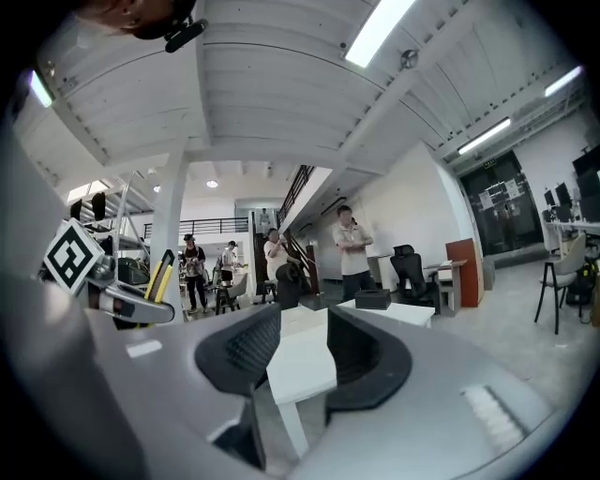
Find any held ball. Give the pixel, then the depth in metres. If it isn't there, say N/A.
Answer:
N/A
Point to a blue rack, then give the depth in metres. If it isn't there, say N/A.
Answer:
N/A
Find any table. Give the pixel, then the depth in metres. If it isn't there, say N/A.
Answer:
[302, 361], 0.39 meters
